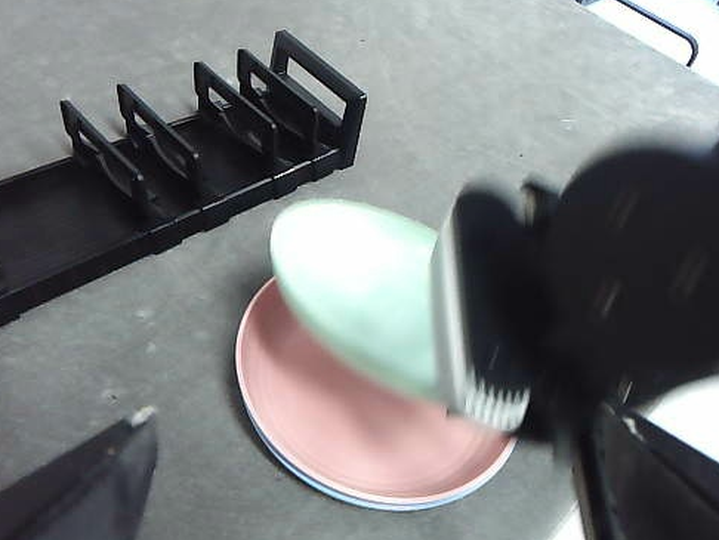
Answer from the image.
- distance from camera to the spot at (x=323, y=351)?
- 0.488 meters
- Is it the case that the spot at (x=173, y=8) lies farther from the camera than the spot at (x=244, y=472)?
- yep
- Identify the one closer to the camera: the spot at (x=122, y=132) or the spot at (x=373, y=71).
- the spot at (x=122, y=132)
- Which is the closer of the two, the spot at (x=428, y=409) or the spot at (x=565, y=99)?
- the spot at (x=428, y=409)
